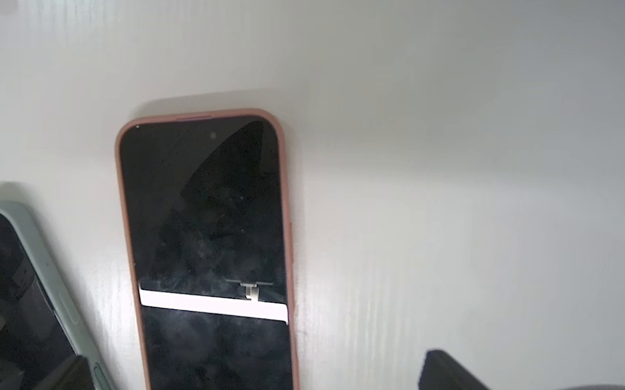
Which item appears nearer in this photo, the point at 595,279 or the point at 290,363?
the point at 290,363

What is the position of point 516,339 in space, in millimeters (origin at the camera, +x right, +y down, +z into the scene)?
(94, 64, 192)

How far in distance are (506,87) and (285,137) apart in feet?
0.319

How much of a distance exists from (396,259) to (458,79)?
80 mm

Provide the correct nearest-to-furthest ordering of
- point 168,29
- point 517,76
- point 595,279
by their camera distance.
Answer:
point 168,29 → point 517,76 → point 595,279

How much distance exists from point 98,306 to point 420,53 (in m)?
0.189

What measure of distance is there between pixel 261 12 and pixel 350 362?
16.1cm

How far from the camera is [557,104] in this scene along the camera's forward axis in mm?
172

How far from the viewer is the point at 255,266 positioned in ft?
0.517

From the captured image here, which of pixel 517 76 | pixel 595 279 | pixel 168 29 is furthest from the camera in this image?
pixel 595 279

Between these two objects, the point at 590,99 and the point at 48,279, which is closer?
the point at 48,279

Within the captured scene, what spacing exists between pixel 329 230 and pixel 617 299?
0.448 feet

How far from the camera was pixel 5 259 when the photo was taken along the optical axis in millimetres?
146

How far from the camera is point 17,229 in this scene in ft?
0.471

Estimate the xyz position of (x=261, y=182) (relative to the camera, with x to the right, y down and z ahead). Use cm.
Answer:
(-2.3, -0.5, 15.1)

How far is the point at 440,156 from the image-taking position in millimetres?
170

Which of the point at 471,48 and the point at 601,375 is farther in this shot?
the point at 601,375

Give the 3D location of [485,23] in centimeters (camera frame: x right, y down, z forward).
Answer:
(7.2, -6.9, 16.1)

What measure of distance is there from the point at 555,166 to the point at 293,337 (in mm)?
137

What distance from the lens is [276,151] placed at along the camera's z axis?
14.8cm

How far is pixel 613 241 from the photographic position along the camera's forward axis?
187mm

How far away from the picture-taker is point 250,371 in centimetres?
16.8

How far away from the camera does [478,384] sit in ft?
0.294
